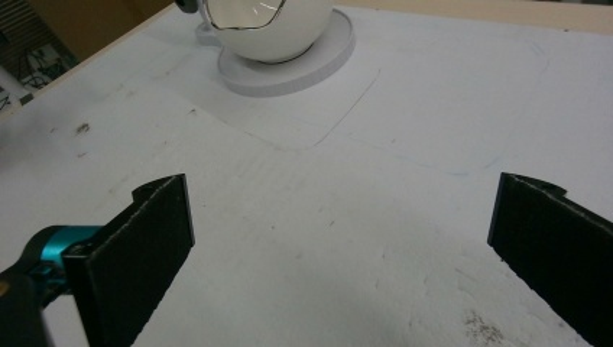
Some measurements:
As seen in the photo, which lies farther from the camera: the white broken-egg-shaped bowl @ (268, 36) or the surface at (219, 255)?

the white broken-egg-shaped bowl @ (268, 36)

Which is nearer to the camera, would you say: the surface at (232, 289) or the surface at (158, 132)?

the surface at (232, 289)

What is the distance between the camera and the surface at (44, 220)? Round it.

around 30 cm

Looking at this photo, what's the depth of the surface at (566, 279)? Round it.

around 7 cm

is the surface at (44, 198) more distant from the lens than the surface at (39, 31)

no

